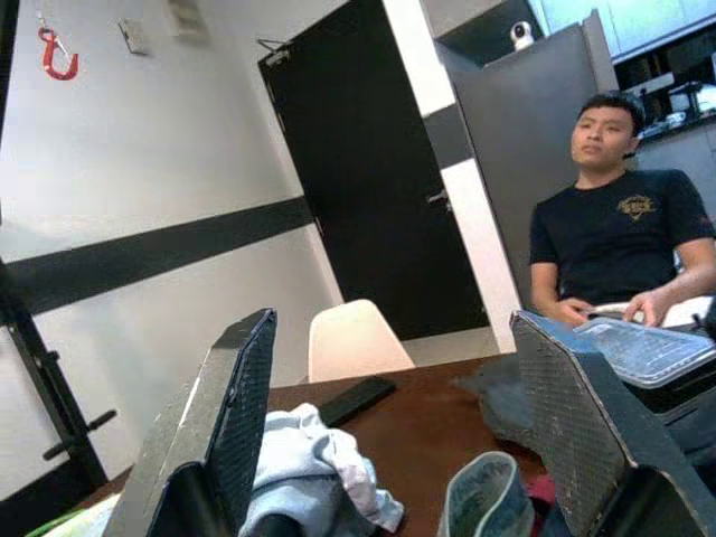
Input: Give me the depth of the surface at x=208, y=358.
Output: 0.081m
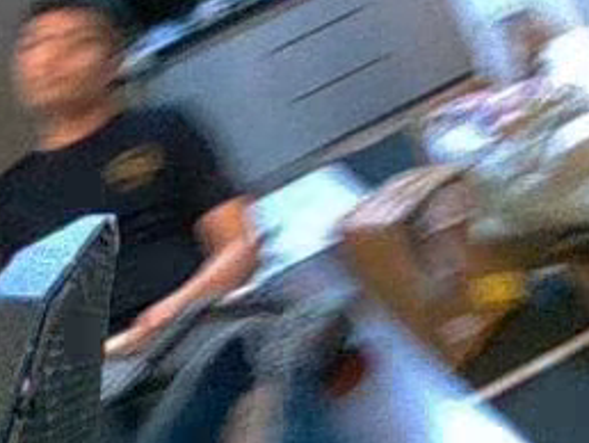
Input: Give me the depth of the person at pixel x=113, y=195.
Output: 1.319m
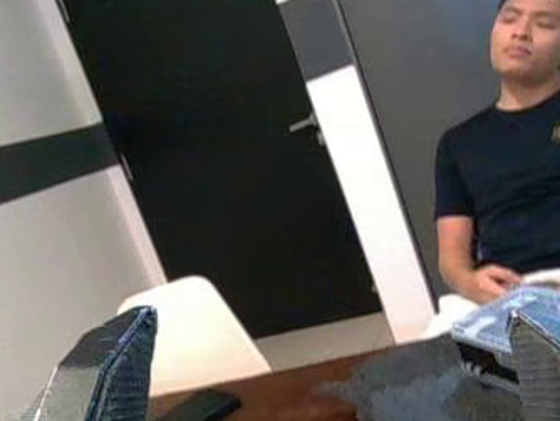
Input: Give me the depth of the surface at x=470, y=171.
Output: 1.333m
